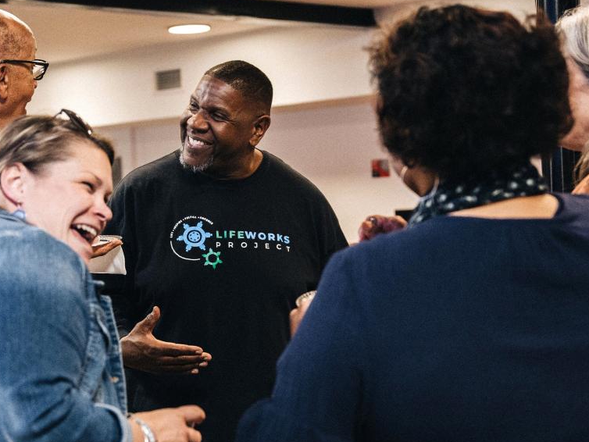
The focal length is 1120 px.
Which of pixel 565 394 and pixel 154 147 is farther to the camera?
pixel 154 147

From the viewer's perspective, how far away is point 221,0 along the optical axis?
7081 millimetres

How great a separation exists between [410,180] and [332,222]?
5.50 ft

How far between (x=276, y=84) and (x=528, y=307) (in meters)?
7.21

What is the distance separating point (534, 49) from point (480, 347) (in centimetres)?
37

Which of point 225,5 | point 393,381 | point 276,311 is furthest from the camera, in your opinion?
point 225,5

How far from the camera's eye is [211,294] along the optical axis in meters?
2.85

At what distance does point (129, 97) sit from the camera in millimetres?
9784

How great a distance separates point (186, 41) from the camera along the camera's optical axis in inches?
363

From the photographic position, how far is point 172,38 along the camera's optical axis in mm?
9030

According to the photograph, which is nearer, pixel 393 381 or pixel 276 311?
pixel 393 381

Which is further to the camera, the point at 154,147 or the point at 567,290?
the point at 154,147

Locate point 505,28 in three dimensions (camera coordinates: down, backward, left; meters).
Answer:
(-0.23, -1.36, -0.25)

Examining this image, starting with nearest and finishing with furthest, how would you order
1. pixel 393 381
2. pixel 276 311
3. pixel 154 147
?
1. pixel 393 381
2. pixel 276 311
3. pixel 154 147

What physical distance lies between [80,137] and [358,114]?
279 inches

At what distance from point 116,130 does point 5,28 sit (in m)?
8.23

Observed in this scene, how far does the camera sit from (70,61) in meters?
10.4

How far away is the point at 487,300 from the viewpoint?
4.25 ft

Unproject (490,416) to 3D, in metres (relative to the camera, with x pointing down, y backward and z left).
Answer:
(0.22, -1.29, -0.22)

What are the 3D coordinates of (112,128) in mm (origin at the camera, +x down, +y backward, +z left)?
(-870, -10496, 1707)

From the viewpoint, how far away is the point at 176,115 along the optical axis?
932 centimetres

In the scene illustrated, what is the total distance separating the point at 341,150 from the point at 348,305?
7507mm

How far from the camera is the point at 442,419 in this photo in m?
1.29
